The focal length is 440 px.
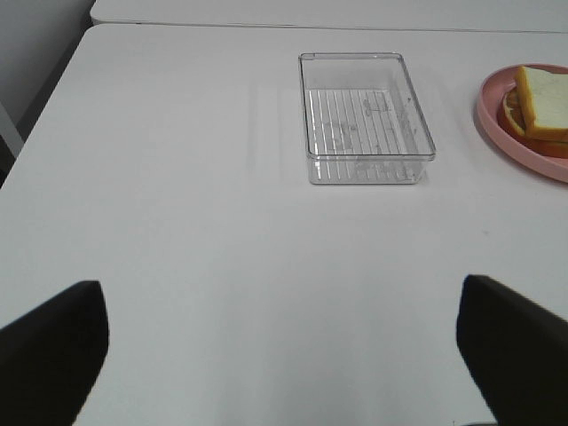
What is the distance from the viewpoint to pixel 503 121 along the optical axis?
21.08 inches

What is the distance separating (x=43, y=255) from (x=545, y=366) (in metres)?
0.43

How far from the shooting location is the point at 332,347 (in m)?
0.36

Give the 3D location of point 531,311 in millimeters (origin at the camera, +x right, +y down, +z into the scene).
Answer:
(54, 26, 96)

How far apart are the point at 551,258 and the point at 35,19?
2.352ft

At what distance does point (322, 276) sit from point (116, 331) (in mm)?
183

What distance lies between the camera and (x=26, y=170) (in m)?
0.48

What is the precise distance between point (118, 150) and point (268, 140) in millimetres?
174

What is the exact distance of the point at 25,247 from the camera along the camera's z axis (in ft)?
1.38

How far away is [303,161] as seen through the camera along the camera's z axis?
0.51m

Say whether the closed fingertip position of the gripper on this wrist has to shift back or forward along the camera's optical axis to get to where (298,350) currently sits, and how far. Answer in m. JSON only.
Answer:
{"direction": "forward", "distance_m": 0.239}

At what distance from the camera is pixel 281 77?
612mm

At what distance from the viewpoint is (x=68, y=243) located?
423mm

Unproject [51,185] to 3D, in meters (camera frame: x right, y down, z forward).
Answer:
(-0.246, -0.009, 0.472)

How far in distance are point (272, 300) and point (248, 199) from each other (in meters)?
0.12

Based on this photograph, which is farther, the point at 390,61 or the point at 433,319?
the point at 390,61

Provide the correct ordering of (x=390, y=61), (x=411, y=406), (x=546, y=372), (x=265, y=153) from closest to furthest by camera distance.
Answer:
(x=546, y=372), (x=411, y=406), (x=265, y=153), (x=390, y=61)

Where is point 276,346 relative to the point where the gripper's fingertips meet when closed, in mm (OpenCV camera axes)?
(-5, 94, 240)

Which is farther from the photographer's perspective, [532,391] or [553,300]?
[553,300]

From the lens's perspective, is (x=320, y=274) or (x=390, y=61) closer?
(x=320, y=274)

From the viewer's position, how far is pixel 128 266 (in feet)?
1.34

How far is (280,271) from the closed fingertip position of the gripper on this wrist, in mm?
290

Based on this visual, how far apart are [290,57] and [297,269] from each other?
1.182 ft

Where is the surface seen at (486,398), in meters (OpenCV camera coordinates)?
(0.050, 0.051, 0.109)

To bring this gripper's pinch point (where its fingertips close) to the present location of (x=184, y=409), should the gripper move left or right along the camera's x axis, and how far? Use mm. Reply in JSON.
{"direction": "left", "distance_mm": 73}

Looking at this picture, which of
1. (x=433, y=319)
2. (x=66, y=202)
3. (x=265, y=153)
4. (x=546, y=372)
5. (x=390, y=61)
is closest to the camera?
(x=546, y=372)

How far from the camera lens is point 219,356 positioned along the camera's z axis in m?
0.35
